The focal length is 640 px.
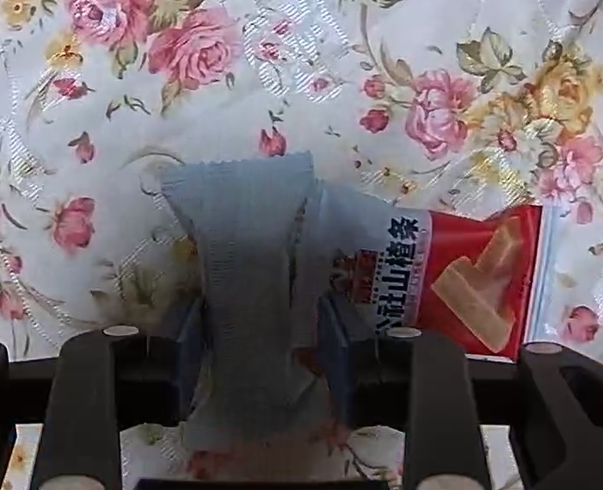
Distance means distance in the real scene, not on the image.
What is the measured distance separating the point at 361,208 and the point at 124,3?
9.4 centimetres

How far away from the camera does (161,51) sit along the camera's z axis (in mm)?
180

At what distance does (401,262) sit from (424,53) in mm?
64

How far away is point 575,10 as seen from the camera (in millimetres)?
182

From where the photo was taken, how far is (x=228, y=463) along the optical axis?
18.7 centimetres

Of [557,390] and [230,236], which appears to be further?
[230,236]

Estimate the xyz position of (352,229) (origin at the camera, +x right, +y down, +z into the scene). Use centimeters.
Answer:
(1.4, -0.4, 17.7)

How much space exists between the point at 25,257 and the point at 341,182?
0.097 metres

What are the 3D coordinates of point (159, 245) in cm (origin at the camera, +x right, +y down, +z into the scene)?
(-4.1, 0.0, 18.3)

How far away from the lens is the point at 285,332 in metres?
0.178

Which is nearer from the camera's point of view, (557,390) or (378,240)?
(557,390)

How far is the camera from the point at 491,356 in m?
0.182

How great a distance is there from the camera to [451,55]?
7.36 inches

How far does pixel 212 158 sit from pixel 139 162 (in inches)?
0.85

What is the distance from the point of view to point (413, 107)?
0.610ft

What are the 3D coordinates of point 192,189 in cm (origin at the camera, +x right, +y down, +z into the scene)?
(-2.9, -1.5, 17.0)

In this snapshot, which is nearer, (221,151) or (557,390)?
(557,390)

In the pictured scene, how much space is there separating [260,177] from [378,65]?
0.167ft

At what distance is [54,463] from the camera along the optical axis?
67mm

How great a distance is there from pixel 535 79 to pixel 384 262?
7.5 centimetres

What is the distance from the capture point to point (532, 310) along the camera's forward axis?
187 millimetres
